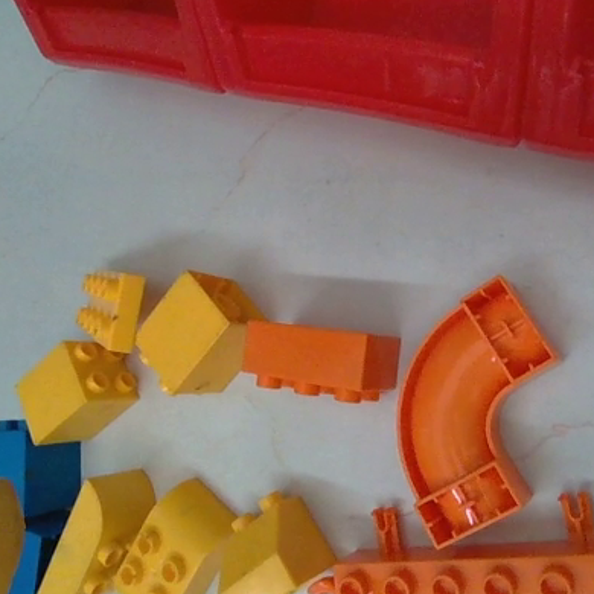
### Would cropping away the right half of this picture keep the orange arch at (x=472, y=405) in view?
no

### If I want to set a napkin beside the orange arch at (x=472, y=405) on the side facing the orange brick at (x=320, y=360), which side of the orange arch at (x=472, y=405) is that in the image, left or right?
left

